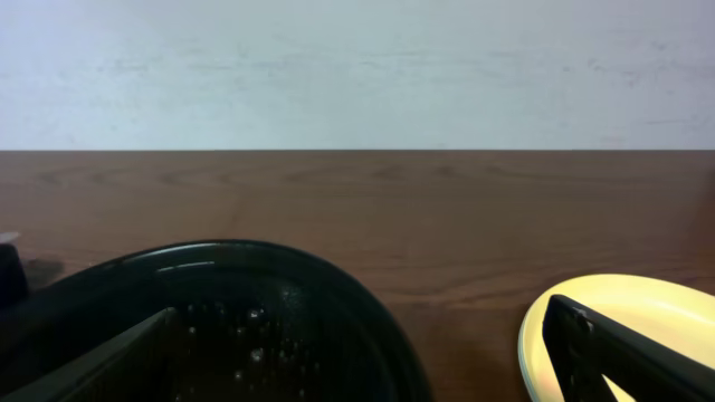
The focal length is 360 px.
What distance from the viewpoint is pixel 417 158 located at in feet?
1.879

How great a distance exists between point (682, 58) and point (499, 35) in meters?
0.263

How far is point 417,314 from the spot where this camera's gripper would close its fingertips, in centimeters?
22.8

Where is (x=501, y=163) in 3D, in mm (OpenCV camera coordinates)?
(224, -55, 552)

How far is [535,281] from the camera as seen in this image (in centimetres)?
33.7

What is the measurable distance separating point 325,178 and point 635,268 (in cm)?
37.2

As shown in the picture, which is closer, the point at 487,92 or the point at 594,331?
the point at 594,331

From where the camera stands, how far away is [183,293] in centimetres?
32.6

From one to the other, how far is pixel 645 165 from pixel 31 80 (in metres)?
0.980

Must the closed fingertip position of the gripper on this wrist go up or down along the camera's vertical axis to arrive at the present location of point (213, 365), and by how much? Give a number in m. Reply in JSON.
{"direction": "down", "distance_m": 0.087}

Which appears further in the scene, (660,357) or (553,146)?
(553,146)

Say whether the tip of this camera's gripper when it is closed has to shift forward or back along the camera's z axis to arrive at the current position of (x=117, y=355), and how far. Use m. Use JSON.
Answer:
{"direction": "back", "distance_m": 0.024}

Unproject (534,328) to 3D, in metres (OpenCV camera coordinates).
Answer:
(0.135, 0.097, 0.269)

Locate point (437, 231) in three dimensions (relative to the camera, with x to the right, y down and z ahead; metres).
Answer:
(0.093, 0.036, 0.407)

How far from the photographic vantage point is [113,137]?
631 millimetres

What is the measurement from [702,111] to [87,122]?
0.994m

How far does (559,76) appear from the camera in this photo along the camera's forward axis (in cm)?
54.2

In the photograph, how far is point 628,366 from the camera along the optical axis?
0.067 meters

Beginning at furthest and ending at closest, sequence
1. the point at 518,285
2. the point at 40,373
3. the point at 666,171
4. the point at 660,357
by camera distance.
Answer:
the point at 666,171
the point at 518,285
the point at 40,373
the point at 660,357

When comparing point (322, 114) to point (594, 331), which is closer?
point (594, 331)

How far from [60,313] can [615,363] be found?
390mm

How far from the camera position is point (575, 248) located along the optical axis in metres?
0.376

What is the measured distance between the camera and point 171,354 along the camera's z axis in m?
0.089

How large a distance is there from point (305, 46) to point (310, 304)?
395 millimetres

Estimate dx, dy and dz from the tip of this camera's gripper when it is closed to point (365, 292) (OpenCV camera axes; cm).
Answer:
(1.0, 4.5, 21.8)

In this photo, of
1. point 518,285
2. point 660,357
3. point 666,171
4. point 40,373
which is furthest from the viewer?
point 666,171

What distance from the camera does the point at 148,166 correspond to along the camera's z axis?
566 millimetres
